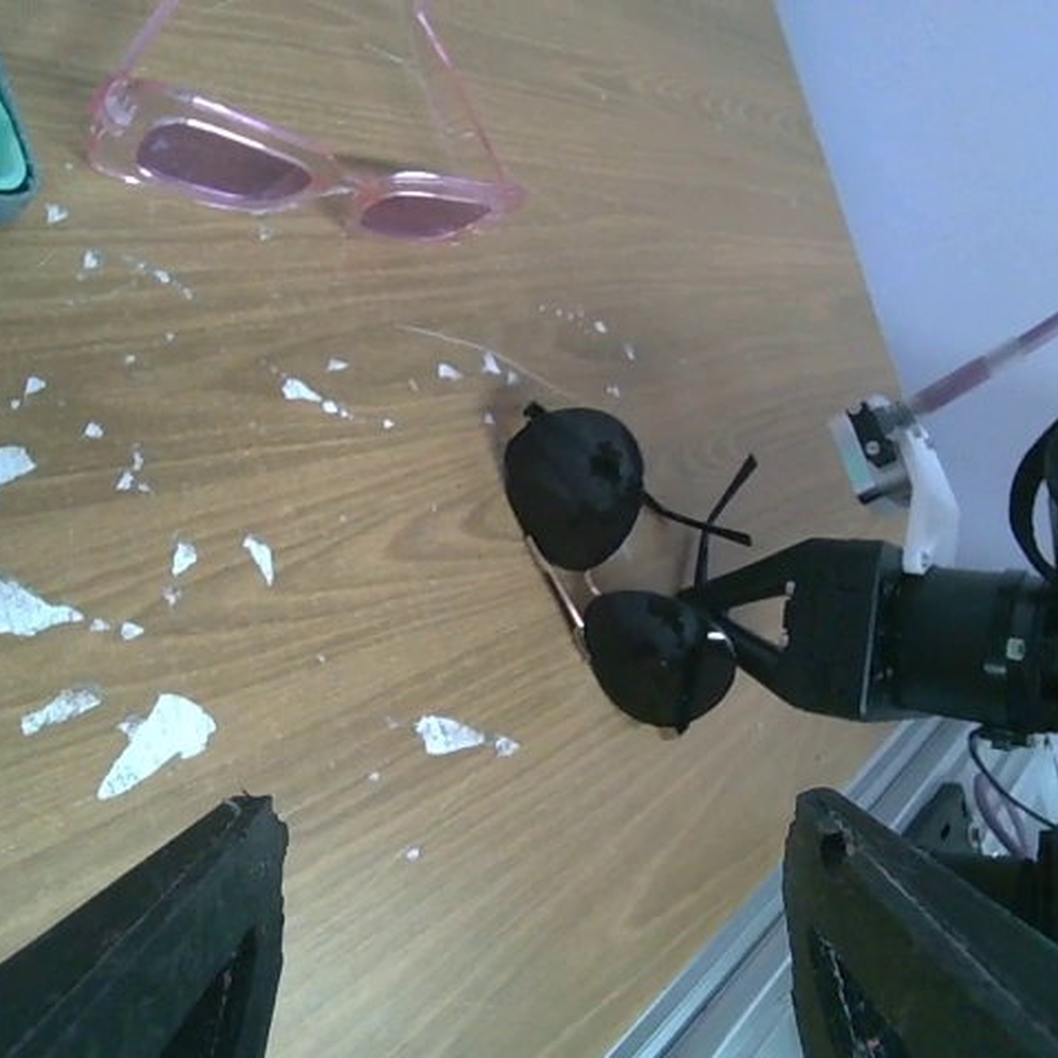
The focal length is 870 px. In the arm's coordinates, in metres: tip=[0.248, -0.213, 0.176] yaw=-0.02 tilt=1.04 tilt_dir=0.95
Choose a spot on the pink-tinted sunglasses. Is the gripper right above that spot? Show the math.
Pink-tinted sunglasses: at (300, 179)
Going straight down, the gripper lands at: (58, 849)
Error right in the image: about 0.028 m
Error up in the image: about 0.196 m
Image right, in the arm's axes = (cos(yaw), sin(yaw)) = (cos(-0.02), sin(-0.02)) = (1.000, -0.020)
Image up, in the arm's axes = (-sin(yaw), cos(yaw)) = (0.020, 1.000)
Move = error right * image right + error up * image up = 0.028 * (1.000, -0.020) + 0.196 * (0.020, 1.000) = (0.032, 0.195) m
Goal = tip + move = (0.248, -0.213) + (0.032, 0.195) = (0.280, -0.018) m
Length of the move = sqrt(0.032^2 + 0.195^2) = 0.198 m
Lined up (within 0.02 m)? 0.198 >= 0.02, so no
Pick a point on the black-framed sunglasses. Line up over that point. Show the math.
Black-framed sunglasses: at (598, 554)
Going straight down, the gripper lands at: (58, 849)
Error right in the image: about 0.176 m
Error up in the image: about 0.111 m
Image right, in the arm's axes = (cos(yaw), sin(yaw)) = (cos(-0.02), sin(-0.02)) = (1.000, -0.020)
Image up, in the arm's axes = (-sin(yaw), cos(yaw)) = (0.020, 1.000)
Move = error right * image right + error up * image up = 0.176 * (1.000, -0.020) + 0.111 * (0.020, 1.000) = (0.178, 0.107) m
Goal = tip + move = (0.248, -0.213) + (0.178, 0.107) = (0.426, -0.106) m
Length of the move = sqrt(0.178^2 + 0.107^2) = 0.208 m
Lined up to begin with (within 0.02 m)? 0.208 >= 0.02, so no
